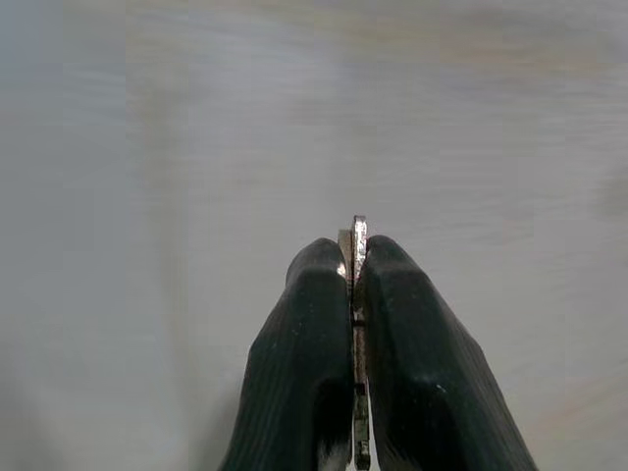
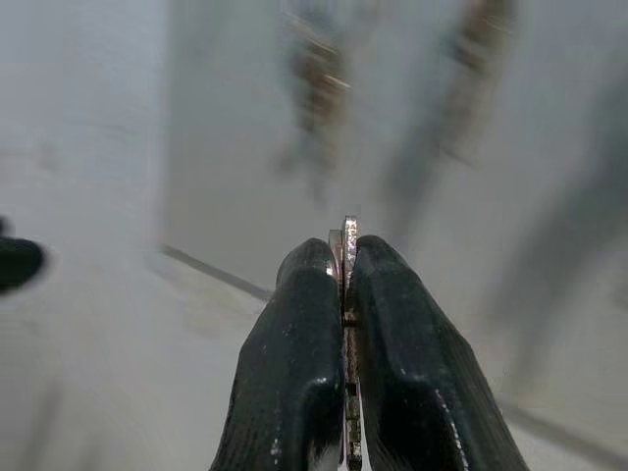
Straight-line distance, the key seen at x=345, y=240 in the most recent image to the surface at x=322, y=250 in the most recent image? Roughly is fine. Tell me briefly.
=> That's roughly 1 cm.
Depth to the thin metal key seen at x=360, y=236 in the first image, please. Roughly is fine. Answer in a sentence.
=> The camera is 9 cm from the thin metal key seen at x=360, y=236 in the first image.
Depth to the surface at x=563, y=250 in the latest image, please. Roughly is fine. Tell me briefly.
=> Approximately 15 cm.
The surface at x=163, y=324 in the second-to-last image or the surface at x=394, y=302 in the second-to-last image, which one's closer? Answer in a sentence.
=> It looks like the surface at x=394, y=302 in the second-to-last image is nearer.
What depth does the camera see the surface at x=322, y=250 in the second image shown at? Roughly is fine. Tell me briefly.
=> Depth: 9 cm.
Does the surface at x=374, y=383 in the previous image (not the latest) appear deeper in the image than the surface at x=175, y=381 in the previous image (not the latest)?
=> No.
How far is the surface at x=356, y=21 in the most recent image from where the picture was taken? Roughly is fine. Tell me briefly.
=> That's 17 cm.
